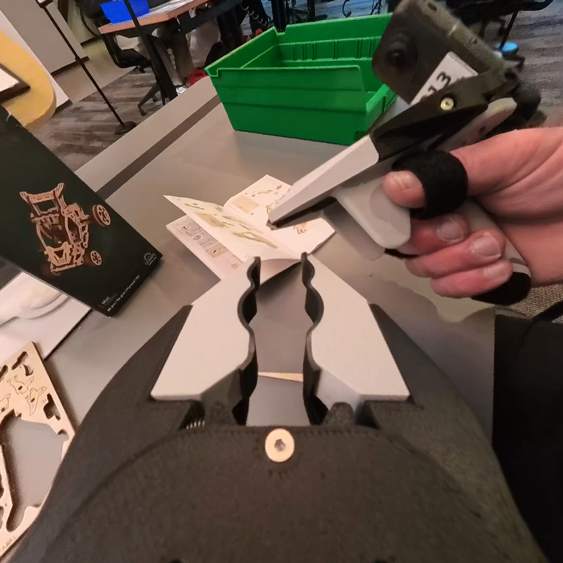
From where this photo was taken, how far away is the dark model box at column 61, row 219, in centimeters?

About 21.9 cm.

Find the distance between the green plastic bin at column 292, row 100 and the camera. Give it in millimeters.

About 363 mm.

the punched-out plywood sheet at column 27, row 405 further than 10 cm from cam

Yes.

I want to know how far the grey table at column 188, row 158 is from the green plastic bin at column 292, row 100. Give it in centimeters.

About 21.9 cm.

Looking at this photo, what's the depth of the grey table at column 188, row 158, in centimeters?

About 45.4 cm.

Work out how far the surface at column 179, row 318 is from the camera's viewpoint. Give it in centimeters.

About 8.7 cm.

